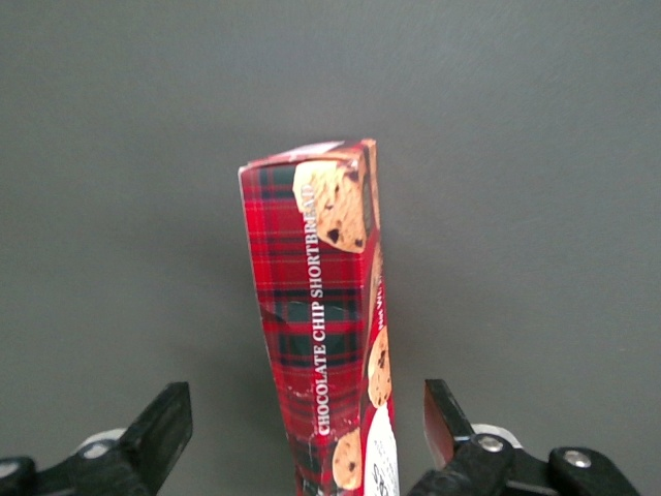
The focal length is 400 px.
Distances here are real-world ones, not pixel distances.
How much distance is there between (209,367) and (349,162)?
0.18 metres

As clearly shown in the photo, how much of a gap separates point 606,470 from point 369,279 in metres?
0.09

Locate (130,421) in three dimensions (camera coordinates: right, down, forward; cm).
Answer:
(-14.2, 11.7, 27.8)

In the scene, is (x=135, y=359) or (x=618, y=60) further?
(x=135, y=359)

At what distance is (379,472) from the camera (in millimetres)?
209

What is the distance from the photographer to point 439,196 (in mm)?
214

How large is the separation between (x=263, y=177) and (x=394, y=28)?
0.11 metres

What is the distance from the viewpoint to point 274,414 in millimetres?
266

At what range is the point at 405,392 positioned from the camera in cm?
25.2

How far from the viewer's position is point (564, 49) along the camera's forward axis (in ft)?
0.62

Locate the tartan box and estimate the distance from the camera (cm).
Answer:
(320, 311), 14.9 cm

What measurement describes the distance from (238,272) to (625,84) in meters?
0.22

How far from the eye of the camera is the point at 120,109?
21.7 cm

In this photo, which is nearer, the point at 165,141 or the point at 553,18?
the point at 553,18

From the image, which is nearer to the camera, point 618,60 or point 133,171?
point 618,60

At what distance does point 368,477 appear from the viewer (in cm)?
18.9

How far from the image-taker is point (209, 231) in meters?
0.23

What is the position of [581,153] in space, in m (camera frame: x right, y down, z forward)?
(0.125, -0.050, 0.200)
